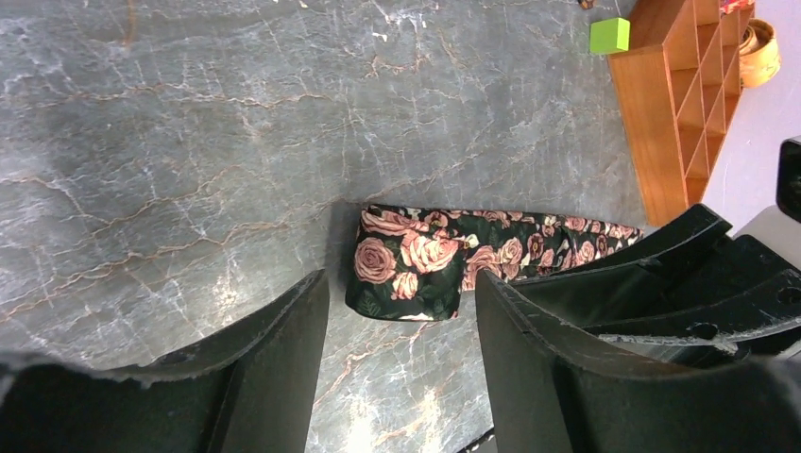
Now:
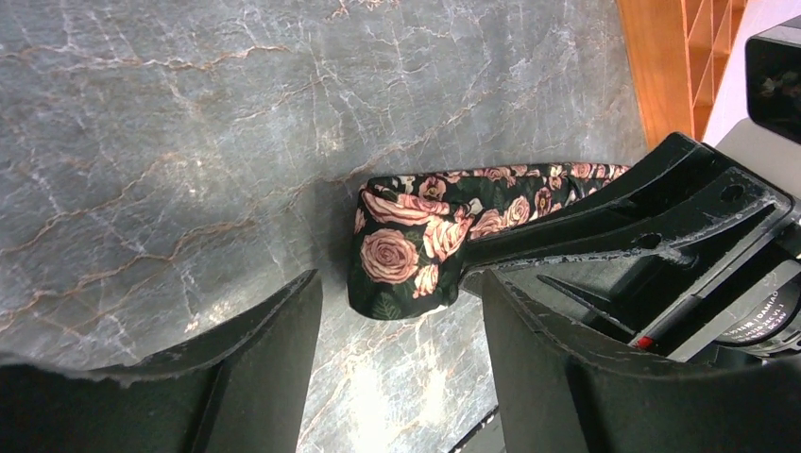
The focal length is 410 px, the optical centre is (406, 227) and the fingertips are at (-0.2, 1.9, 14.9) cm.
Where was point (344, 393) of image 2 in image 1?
[342, 387]
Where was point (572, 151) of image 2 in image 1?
[568, 205]
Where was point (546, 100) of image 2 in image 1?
[543, 158]
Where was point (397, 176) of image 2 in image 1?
[404, 207]
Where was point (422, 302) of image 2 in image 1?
[401, 305]
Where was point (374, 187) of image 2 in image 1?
[370, 206]
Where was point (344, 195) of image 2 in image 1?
[359, 215]
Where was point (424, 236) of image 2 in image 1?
[401, 246]
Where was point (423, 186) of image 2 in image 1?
[428, 218]
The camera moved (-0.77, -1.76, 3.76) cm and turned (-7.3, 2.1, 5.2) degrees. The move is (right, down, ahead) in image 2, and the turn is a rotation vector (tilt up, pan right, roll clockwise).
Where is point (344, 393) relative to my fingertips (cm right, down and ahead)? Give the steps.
Match in image 1: (342, 387)
Lens distortion: small
Corrected for the turn = (342, 387) rotated by (7.3, -2.1, -5.2) degrees = (341, 336)
Parallax in y = 336 - 393 = -57 px
Pixels from centre = 336 - 227 = 109 px
Depth = (focal length · move down - pixels from centre · move ahead) / parallax = (410 · (-1.76) - 109 · 3.76) / (-57) = (-721.6 - 409.84) / (-57) = -1131.44 / (-57) = 19.8 cm
Right of the camera = (x - centre x) · depth / focal length = (344 - 406) · 19.8 / 410 = -3.0 cm
Down from the camera = (y - centre y) · depth / focal length = (393 - 227) · 19.8 / 410 = 8.0 cm
Offset = (right, down, depth) - fingertips = (-3.0, 8.0, 19.8) - (-0.2, 1.9, 14.9) = (-2.8, 6.1, 4.9) cm
Between the fingers? no
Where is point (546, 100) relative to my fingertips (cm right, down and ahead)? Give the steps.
Match in image 1: (543, 158)
Lens distortion: small
Corrected for the turn = (543, 158) rotated by (7.3, -2.1, -5.2) degrees = (521, 92)
Parallax in x = 521 - 546 = -25 px
Pixels from centre = 521 - 406 = 115 px
Depth = (focal length · move right - pixels from centre · move ahead) / parallax = (410 · (-0.77) - 115 · 3.76) / (-25) = (-315.7 - 432.4) / (-25) = -748.1 / (-25) = 29.9 cm
Right of the camera = (x - centre x) · depth / focal length = (546 - 406) · 29.9 / 410 = 10.2 cm
Down from the camera = (y - centre y) · depth / focal length = (100 - 227) · 29.9 / 410 = -9.3 cm
Offset = (right, down, depth) - fingertips = (10.2, -9.3, 29.9) - (-0.2, 1.9, 14.9) = (10.4, -11.2, 15.0) cm
Between the fingers? no
